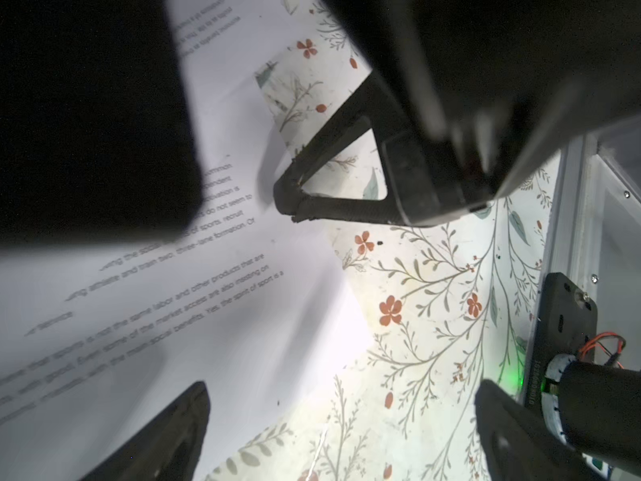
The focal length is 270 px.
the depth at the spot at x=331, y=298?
0.165 m
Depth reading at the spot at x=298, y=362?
0.152 m
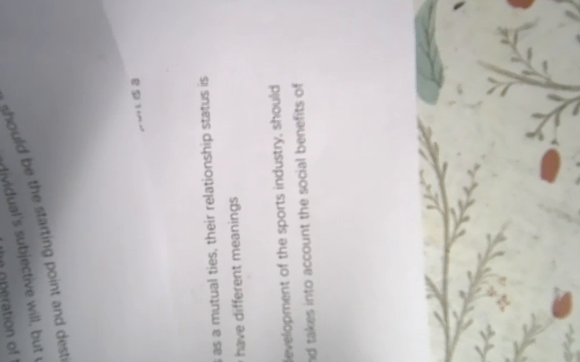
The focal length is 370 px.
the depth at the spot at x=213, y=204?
0.098 m
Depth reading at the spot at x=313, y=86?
0.109 m
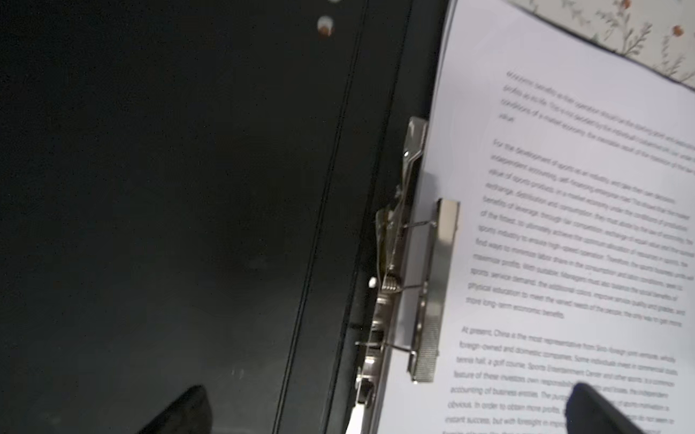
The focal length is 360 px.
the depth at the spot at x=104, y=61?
0.142 m
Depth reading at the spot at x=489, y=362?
0.168 m
